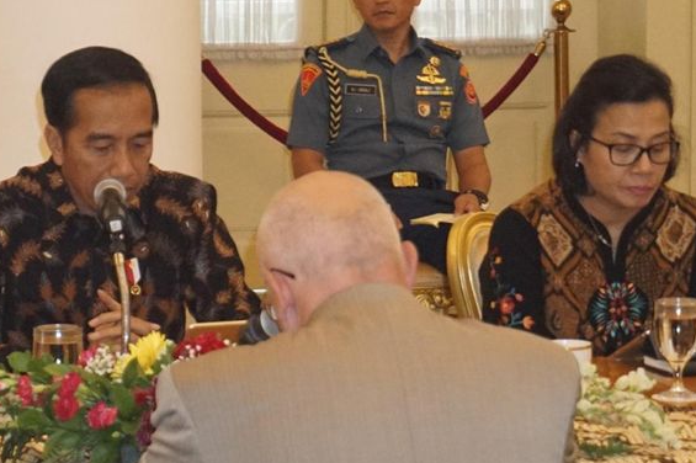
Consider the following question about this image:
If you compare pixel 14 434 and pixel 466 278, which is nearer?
pixel 14 434

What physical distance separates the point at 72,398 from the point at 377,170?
17.8 feet

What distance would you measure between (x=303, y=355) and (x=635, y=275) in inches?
115

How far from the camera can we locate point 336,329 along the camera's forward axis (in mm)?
2441

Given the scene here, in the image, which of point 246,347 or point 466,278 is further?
point 466,278

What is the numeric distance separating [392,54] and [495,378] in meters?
6.28

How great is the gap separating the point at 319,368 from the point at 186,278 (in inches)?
106

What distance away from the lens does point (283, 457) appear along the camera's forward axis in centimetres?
235

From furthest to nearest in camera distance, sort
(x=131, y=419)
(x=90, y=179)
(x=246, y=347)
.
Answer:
(x=90, y=179) > (x=131, y=419) > (x=246, y=347)

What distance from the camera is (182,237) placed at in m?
5.02

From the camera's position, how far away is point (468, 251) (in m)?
5.38

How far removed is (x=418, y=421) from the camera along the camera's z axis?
2.37 metres

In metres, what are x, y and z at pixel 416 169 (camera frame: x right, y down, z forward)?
(0.24, -0.21, 8.65)

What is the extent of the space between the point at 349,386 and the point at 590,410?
1170mm

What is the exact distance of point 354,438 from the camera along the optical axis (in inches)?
92.2

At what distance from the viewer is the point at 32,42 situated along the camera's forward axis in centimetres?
590

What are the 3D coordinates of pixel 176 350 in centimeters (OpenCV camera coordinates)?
(-23, 16, 331)

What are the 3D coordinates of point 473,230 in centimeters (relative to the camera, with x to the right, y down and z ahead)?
(27, 0, 546)

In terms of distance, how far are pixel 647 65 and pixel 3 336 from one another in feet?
4.99

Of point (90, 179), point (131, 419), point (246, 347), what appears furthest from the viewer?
point (90, 179)

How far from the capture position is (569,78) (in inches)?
462

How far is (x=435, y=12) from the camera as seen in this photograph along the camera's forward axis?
11576 millimetres

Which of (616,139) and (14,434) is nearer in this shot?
(14,434)
